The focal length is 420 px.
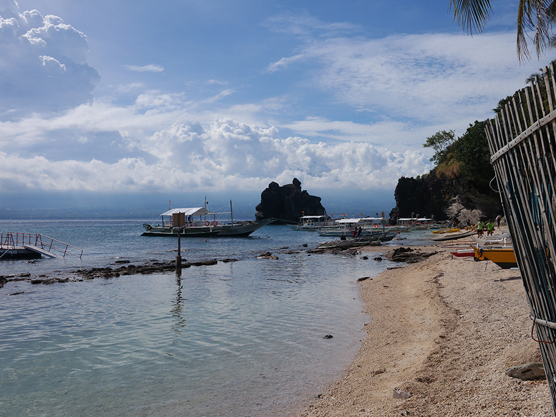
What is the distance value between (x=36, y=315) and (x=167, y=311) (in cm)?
520

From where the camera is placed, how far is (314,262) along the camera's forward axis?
3422cm

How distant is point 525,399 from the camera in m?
5.98

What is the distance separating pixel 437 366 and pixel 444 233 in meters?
53.8

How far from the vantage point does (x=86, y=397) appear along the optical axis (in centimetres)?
885

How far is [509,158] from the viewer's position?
4209 millimetres

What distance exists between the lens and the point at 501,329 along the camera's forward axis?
31.3 ft

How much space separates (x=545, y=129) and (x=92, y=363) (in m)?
11.2

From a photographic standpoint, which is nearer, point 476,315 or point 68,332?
point 476,315

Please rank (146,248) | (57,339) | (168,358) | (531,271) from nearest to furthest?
(531,271) < (168,358) < (57,339) < (146,248)

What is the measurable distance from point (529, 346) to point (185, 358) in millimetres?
7887

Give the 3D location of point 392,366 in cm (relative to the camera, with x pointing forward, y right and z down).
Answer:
(944, 260, 358)

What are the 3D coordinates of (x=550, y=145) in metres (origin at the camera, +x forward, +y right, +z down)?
(3.39, 2.24, -0.52)

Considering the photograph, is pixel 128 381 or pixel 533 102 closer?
pixel 533 102

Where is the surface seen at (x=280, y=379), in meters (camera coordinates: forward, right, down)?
(9.27, 0.06, 3.81)

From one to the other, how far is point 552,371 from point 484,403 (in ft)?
7.51

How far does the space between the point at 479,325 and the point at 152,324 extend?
10.5 meters

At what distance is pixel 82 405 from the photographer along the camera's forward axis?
27.8ft

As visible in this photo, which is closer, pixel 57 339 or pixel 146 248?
pixel 57 339

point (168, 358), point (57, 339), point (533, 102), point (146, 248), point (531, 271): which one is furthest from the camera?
point (146, 248)

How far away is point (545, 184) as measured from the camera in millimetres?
3539

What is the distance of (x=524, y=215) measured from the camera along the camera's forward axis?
4.18 meters

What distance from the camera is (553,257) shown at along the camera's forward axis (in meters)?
3.65
